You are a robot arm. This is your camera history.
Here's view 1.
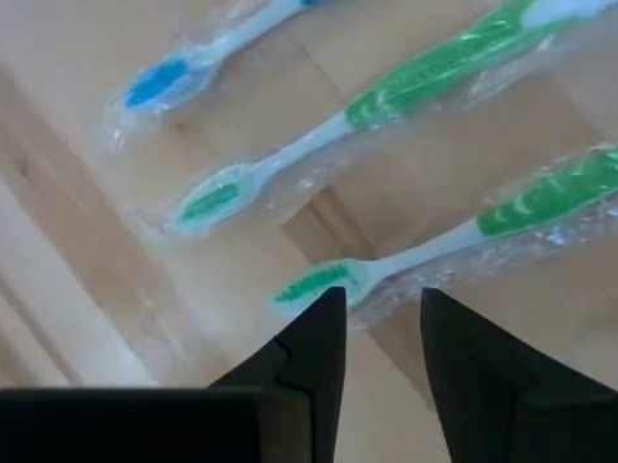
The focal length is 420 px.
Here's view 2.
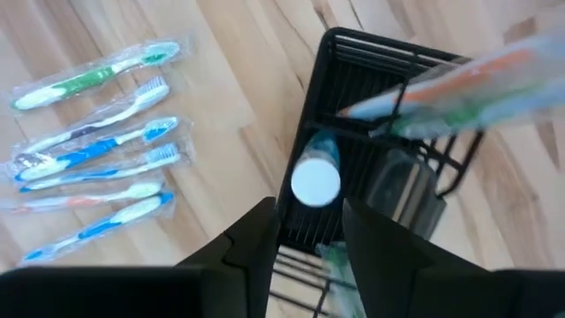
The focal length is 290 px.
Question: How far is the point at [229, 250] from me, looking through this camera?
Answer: 66 millimetres.

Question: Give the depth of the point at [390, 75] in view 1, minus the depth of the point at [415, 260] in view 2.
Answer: 53 millimetres.

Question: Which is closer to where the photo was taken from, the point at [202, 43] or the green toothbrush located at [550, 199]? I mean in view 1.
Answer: The green toothbrush located at [550, 199].

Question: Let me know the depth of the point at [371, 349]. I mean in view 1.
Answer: 134 millimetres.

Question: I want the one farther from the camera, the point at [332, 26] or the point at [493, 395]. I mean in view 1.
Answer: The point at [332, 26].

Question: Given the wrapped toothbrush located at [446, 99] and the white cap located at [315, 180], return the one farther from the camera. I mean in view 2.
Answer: The white cap.

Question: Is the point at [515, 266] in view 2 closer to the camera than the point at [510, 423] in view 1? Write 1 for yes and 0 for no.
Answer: 0

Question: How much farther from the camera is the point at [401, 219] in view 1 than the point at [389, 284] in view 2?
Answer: 55 millimetres.

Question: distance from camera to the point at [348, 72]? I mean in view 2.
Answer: 200 millimetres.

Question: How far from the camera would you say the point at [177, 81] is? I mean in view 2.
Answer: 240 millimetres.

